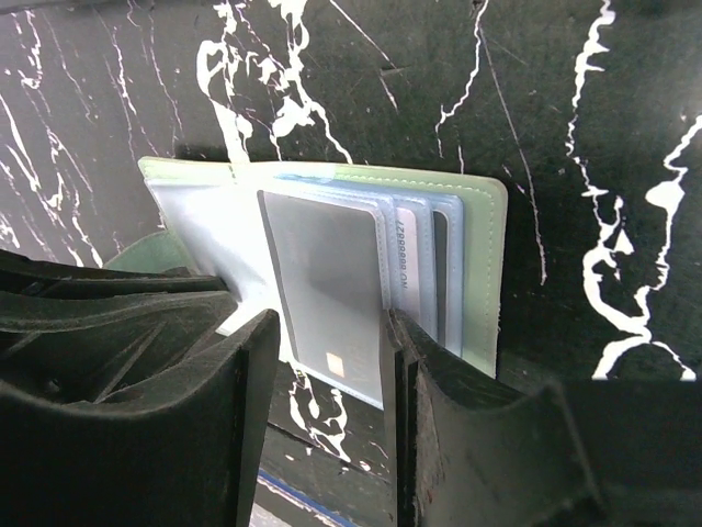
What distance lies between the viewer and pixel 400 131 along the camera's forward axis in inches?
5.09

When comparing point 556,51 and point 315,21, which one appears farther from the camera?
point 315,21

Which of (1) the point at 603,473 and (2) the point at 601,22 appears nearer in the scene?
(1) the point at 603,473

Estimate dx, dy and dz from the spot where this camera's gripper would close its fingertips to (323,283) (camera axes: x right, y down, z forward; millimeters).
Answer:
(-3, -10, 25)

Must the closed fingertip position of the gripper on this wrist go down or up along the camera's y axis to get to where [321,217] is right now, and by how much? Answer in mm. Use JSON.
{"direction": "up", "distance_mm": 35}

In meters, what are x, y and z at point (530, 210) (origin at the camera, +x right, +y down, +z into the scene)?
(0.050, -0.016, 0.120)

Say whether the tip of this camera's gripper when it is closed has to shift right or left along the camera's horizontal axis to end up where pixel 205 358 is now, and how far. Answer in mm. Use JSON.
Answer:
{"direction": "left", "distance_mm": 24}

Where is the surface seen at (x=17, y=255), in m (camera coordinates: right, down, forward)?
(-0.131, -0.005, 0.166)

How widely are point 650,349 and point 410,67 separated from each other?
0.341ft

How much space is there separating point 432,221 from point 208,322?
0.396 feet

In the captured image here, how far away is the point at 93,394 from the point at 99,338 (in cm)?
2.3

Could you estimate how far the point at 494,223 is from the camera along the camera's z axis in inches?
4.93

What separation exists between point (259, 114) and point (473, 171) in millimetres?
80

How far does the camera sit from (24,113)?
24.8 cm

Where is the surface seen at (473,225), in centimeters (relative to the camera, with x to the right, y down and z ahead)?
(3.6, -1.2, 12.8)

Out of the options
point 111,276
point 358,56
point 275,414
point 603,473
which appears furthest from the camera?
point 275,414

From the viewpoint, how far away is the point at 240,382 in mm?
95

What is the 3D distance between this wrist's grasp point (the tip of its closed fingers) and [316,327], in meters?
0.044

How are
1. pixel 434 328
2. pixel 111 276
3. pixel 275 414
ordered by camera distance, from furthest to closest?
pixel 275 414, pixel 111 276, pixel 434 328

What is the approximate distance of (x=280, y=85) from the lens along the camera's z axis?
14.4 centimetres

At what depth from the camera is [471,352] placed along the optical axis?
152mm

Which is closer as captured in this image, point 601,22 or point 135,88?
point 601,22

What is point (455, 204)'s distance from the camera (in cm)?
12.7

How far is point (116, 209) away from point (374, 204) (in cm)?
17.5

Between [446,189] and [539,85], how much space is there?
3.6cm

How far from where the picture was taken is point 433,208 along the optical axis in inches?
5.16

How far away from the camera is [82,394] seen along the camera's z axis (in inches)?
6.60
